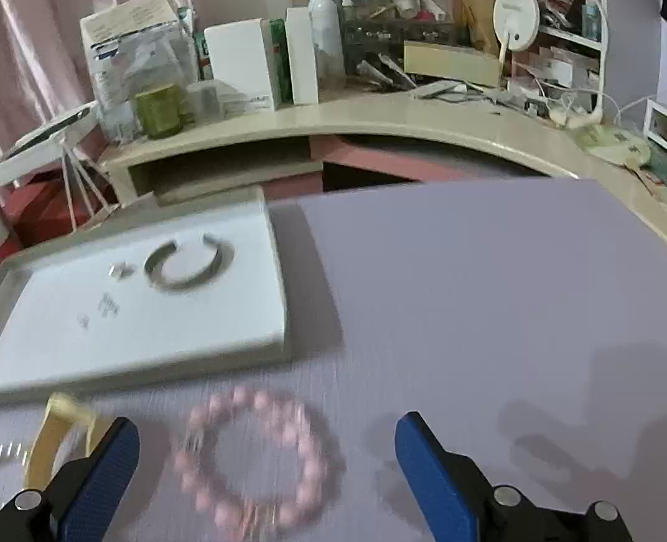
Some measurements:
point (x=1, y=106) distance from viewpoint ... 674 mm
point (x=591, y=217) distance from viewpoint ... 345 mm
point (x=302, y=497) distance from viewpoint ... 154 mm
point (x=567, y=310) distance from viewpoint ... 248 mm
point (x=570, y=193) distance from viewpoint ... 384 mm
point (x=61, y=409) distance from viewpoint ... 159 mm
